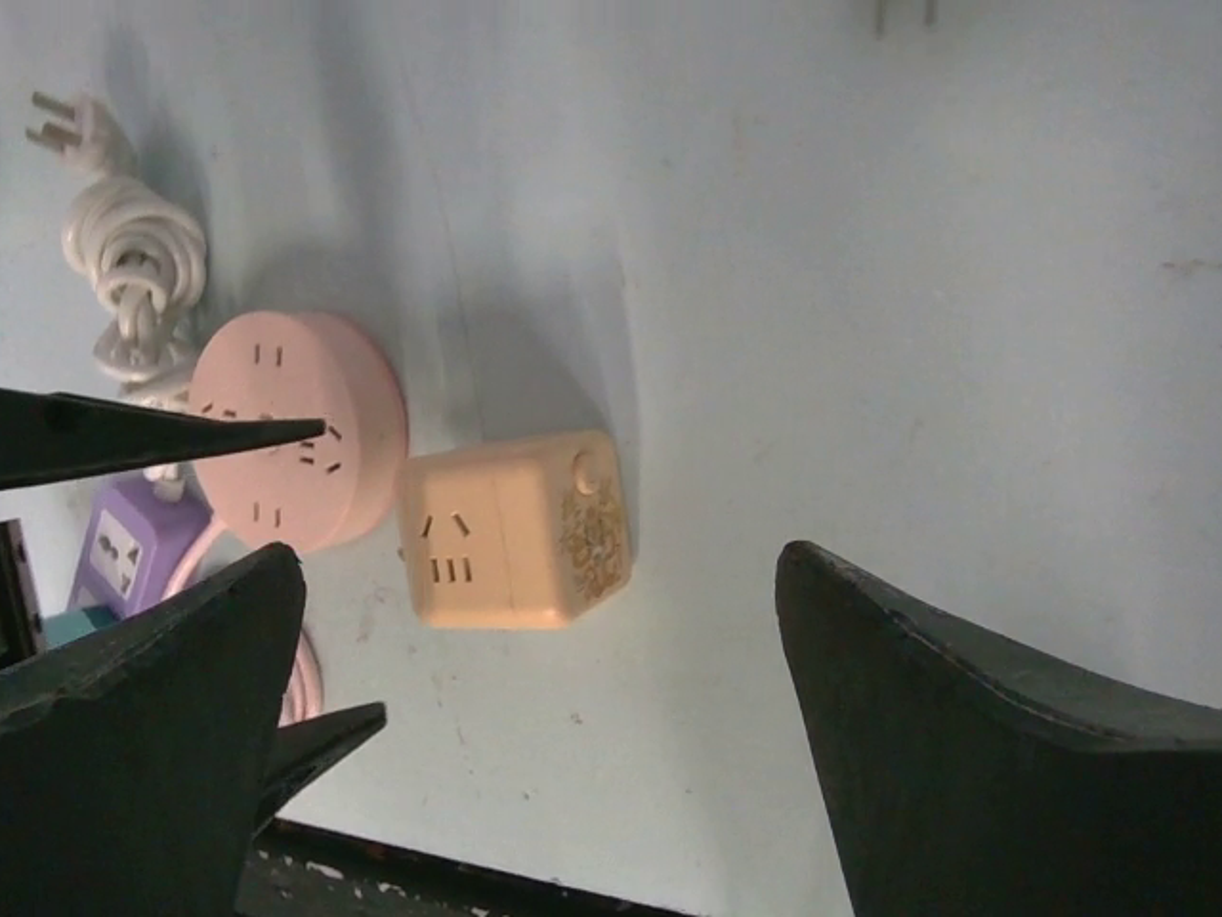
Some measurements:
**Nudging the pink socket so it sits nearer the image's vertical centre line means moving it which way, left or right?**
right

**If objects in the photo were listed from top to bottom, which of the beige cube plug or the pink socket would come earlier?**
the pink socket

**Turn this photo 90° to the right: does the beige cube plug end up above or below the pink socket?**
below

